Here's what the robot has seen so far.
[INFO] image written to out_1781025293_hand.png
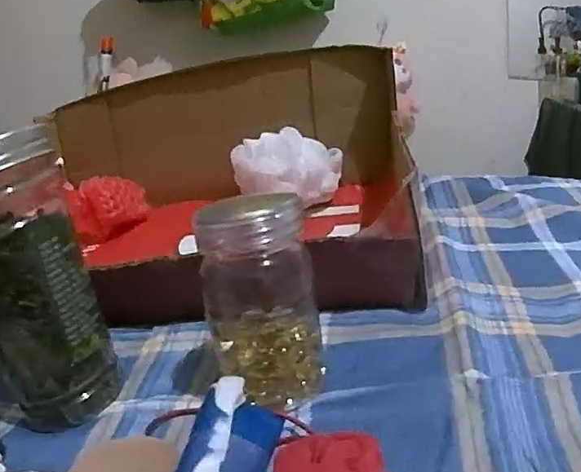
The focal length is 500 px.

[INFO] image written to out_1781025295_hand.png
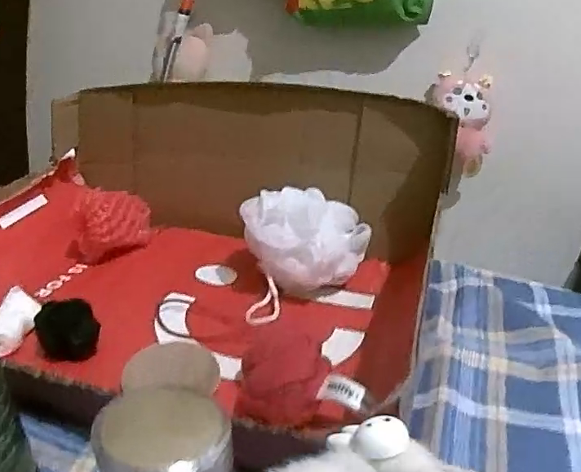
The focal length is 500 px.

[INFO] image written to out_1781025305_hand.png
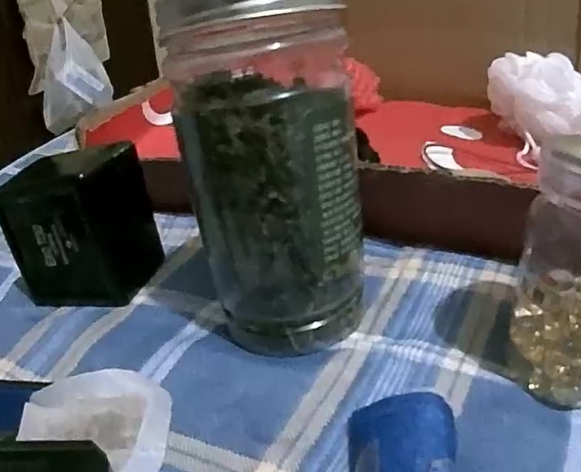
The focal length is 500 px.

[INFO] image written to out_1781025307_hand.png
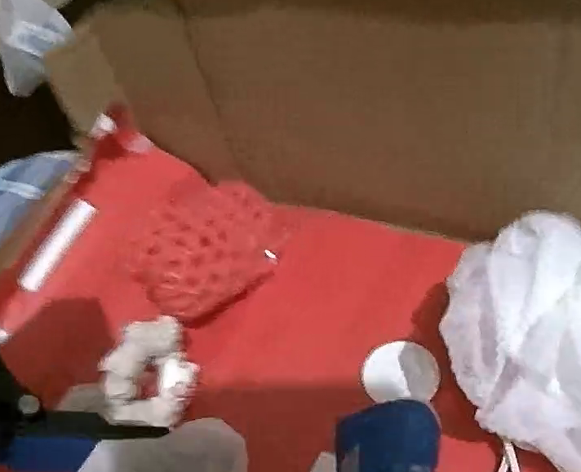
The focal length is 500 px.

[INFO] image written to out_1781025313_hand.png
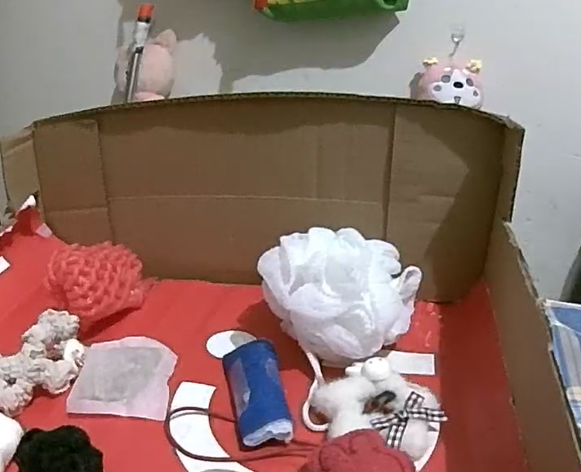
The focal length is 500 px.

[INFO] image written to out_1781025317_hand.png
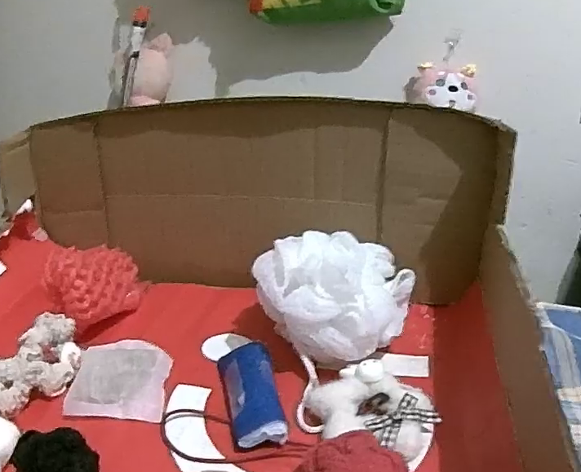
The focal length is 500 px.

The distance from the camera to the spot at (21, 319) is 31.9 centimeters.
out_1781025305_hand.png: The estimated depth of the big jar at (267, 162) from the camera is 14.5 centimeters.
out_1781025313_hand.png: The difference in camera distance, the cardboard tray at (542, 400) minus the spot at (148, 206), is -21.0 centimeters.
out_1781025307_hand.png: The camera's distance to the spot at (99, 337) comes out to 24.8 centimeters.
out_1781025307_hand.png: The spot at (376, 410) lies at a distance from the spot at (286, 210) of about 17.1 centimeters.
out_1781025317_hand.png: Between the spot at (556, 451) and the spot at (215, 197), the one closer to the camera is the spot at (556, 451).
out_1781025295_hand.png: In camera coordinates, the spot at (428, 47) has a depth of 116.7 centimeters.
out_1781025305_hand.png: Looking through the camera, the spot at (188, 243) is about 26.6 centimeters away.
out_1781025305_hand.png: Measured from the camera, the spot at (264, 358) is 17.7 centimeters away.
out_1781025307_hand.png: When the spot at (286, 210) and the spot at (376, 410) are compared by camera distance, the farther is the spot at (286, 210).
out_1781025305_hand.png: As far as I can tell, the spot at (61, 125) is 133.7 centimeters from the camera.
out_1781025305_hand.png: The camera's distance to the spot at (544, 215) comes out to 12.7 centimeters.
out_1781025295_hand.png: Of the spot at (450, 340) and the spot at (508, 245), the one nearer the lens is the spot at (450, 340).
